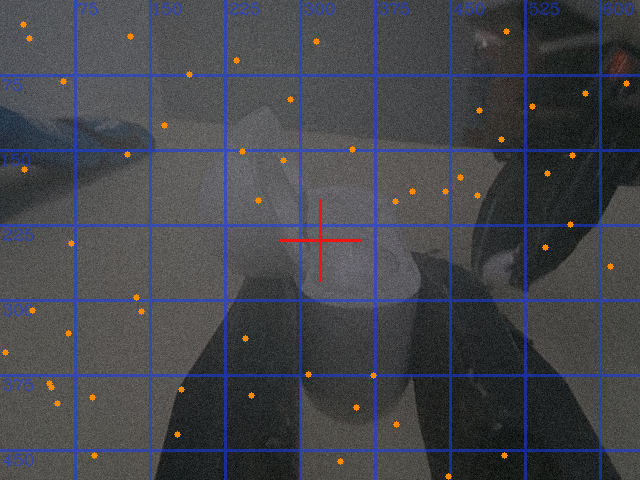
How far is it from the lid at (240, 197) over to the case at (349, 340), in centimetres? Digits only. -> 2.7
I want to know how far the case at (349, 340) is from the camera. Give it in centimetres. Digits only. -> 7.9
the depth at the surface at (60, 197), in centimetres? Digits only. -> 52.3
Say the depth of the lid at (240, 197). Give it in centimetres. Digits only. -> 7.7
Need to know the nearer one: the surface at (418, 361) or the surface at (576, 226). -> surface at (418, 361)
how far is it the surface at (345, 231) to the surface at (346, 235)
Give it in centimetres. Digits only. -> 0.2
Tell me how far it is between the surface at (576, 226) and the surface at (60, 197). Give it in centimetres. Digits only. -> 49.7
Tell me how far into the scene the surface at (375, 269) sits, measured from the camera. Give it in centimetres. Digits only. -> 8.3
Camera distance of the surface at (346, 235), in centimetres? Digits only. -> 9.1
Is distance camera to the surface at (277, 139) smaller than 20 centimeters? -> Yes
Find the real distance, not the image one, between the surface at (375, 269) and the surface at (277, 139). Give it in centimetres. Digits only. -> 3.6
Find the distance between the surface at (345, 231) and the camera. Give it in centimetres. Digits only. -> 9.3
